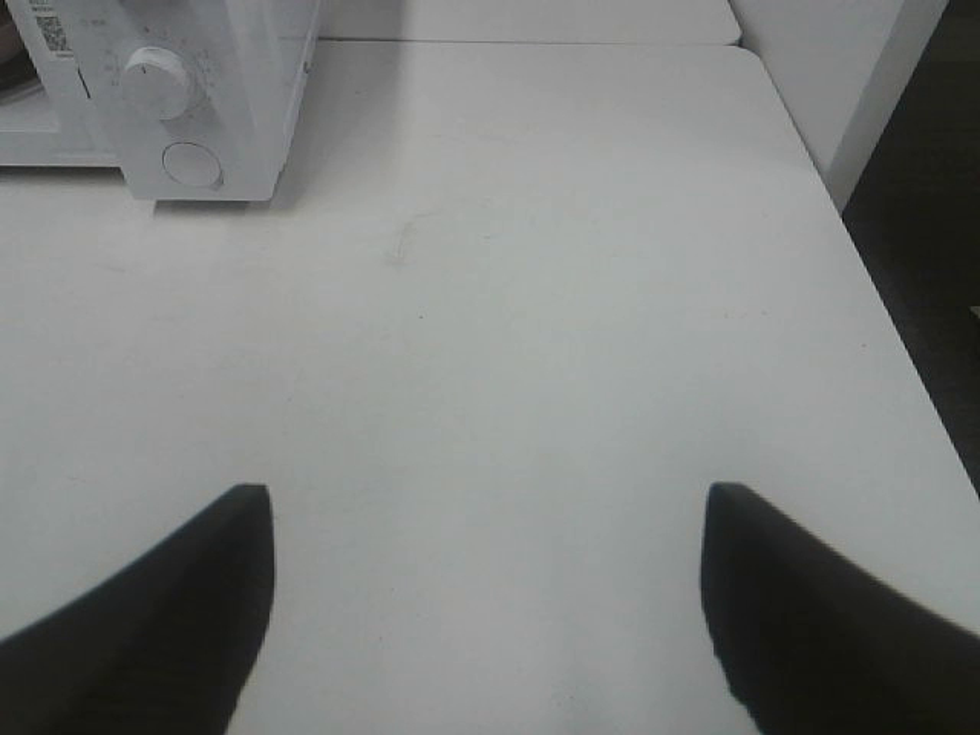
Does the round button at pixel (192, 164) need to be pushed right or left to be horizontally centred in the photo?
right
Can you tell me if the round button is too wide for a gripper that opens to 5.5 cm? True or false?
false
